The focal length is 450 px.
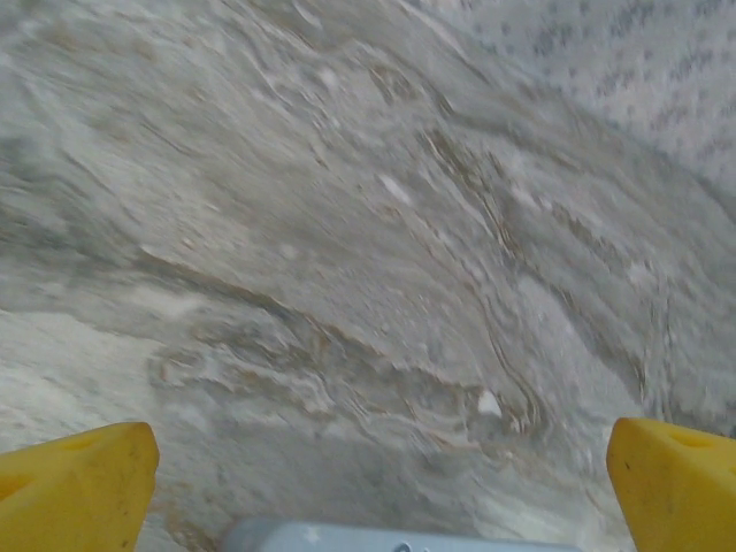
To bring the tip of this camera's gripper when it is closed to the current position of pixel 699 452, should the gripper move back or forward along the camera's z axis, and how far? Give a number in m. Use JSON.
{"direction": "back", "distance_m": 0.020}

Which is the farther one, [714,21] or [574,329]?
[714,21]

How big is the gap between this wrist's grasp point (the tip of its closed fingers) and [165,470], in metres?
0.170

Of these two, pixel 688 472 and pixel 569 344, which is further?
pixel 569 344

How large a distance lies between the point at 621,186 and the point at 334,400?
1.575 ft

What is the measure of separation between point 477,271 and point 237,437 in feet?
0.747

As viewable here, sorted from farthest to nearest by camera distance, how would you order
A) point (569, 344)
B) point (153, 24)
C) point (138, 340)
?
point (569, 344) > point (153, 24) > point (138, 340)

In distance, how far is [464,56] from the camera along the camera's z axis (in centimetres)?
49.6

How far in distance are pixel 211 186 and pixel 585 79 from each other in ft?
1.745

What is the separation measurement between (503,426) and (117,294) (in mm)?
264

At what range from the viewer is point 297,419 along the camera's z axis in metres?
0.257

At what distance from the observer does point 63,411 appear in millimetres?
206

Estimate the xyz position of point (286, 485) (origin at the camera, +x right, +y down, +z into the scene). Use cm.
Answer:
(-4.6, 11.2, 24.0)

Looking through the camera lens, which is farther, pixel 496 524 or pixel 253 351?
pixel 496 524

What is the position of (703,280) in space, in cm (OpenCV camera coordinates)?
(42.2, 0.4, 57.1)

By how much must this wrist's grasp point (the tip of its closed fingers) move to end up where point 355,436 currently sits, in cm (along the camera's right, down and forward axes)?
(-1.2, 6.0, 17.6)

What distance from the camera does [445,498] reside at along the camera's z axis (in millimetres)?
282

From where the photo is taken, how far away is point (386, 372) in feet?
0.973

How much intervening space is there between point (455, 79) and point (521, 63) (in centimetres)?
14.5

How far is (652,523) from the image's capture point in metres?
0.080

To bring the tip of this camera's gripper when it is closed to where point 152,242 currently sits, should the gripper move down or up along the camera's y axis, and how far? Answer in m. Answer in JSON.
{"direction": "up", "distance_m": 0.055}

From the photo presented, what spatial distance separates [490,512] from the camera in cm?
29.3

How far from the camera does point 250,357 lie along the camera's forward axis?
25.7 centimetres

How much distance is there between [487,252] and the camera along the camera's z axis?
1.276ft

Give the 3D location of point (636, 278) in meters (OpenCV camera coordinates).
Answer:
(0.289, 0.002, 0.493)

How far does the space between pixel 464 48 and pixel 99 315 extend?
1.506ft

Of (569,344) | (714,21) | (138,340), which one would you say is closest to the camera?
(138,340)
